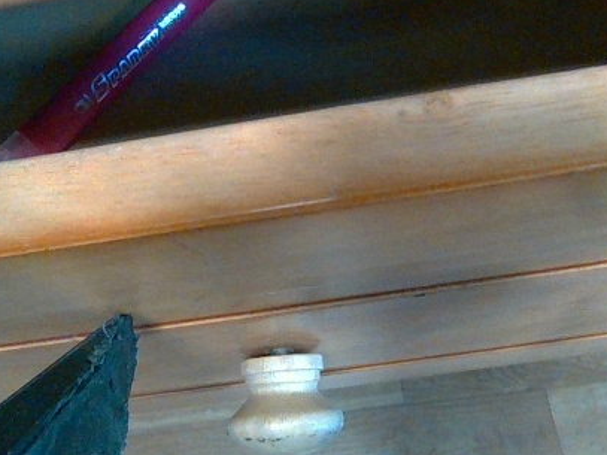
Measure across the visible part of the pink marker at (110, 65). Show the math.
Actual span ≈ 1.4 cm
Opposite edges: (99, 54), (127, 83)
Span in the image = √((127 - 99)² + (83 - 54)²) = 40 px
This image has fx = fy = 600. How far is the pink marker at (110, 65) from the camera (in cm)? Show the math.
Depth = focal length · actual span / span in the image = 600 · 1.4 / 40 = 21.0 cm
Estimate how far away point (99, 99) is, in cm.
21.2
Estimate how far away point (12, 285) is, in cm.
8.5
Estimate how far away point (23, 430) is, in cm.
7.1
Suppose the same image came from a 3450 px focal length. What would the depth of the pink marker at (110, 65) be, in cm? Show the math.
Depth = focal length · actual span / span in the image = 3450 · 1.4 / 40 = 120.8 cm
